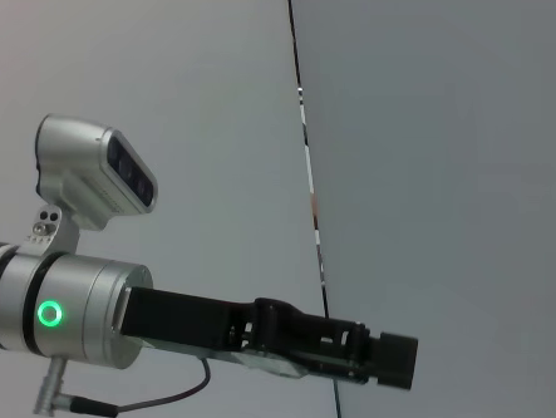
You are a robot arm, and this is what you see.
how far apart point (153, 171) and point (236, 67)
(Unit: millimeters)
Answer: 151 mm.
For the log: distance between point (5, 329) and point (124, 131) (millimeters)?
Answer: 418 mm.
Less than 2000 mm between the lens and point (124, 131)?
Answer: Yep.
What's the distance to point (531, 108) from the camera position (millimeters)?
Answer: 570 mm.
